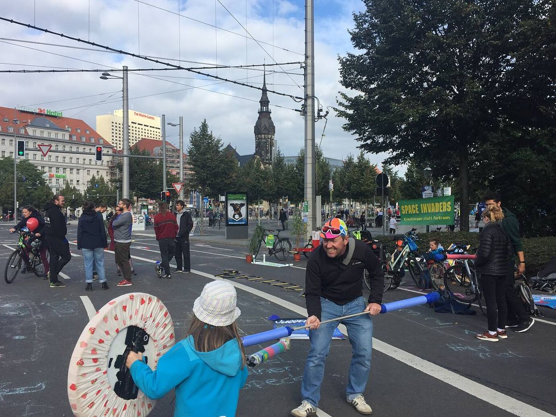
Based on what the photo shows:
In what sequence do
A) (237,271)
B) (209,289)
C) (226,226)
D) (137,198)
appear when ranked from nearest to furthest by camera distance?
(209,289)
(237,271)
(226,226)
(137,198)

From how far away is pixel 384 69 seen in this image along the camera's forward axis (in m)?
17.4

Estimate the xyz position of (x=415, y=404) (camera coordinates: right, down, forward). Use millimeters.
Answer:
(1207, 1723, 3950)

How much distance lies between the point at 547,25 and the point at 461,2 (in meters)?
3.07

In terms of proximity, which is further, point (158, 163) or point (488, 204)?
point (158, 163)

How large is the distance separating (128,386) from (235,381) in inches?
23.3

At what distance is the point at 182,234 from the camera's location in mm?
11816

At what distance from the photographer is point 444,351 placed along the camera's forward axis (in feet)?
17.9

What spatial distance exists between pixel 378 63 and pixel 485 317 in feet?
40.1

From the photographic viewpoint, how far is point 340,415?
3.75 meters

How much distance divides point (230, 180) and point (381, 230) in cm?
1297

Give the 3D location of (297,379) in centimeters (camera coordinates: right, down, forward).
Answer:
(19, 173, 456)

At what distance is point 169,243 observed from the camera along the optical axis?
11.3m

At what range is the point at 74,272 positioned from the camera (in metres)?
12.2

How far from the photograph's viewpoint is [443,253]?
30.8ft

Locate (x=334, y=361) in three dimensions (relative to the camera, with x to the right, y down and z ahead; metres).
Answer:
(0.64, 1.74, 5.10)

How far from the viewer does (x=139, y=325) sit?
2504 mm

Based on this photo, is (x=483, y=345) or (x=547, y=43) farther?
(x=547, y=43)

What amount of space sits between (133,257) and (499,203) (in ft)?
43.4

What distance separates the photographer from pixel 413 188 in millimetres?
44273

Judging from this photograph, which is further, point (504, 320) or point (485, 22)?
point (485, 22)

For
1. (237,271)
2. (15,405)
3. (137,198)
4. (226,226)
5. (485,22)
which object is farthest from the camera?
(137,198)

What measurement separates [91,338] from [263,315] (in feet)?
16.8
